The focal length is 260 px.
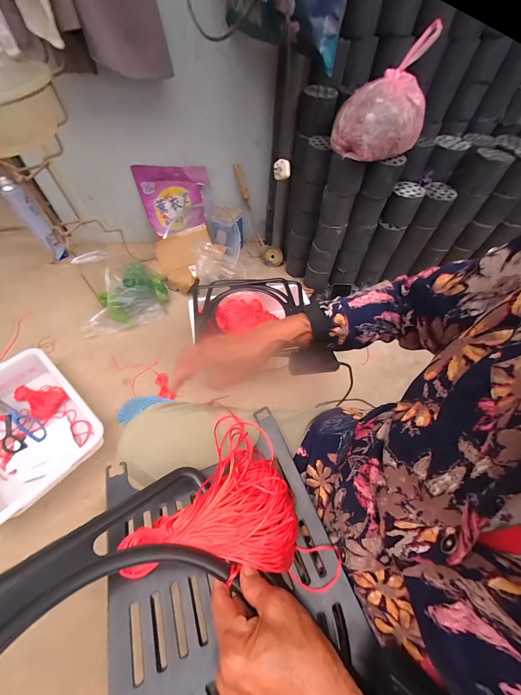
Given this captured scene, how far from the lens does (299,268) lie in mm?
1156

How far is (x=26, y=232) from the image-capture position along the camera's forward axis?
4.124 ft

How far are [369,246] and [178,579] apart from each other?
3.384ft

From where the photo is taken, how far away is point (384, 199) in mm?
812

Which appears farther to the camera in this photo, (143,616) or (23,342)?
(23,342)

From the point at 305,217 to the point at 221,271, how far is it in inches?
14.77

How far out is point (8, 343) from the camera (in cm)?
95.1

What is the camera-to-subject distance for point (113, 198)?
1100mm

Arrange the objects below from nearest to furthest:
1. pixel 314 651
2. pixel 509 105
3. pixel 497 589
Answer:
pixel 497 589 → pixel 314 651 → pixel 509 105

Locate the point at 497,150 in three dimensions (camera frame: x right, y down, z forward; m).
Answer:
(0.731, -0.608, 0.802)

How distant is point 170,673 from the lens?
0.23 metres

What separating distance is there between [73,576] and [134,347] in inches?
31.82

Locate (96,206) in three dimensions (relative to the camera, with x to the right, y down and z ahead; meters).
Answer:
(-0.698, -0.601, 1.108)

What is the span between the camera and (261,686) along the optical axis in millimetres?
182

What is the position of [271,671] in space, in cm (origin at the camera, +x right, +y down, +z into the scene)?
(0.8, 23.1, 18.6)

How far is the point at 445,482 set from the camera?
20.6 cm

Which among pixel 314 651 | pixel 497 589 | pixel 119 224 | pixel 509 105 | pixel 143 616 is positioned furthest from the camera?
pixel 119 224

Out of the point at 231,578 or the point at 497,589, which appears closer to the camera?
the point at 497,589

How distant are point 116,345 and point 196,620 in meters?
0.87

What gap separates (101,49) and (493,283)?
1.08 meters

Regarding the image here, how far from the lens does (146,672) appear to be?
230mm

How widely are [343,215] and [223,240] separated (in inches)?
22.01

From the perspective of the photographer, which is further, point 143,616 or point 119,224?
point 119,224
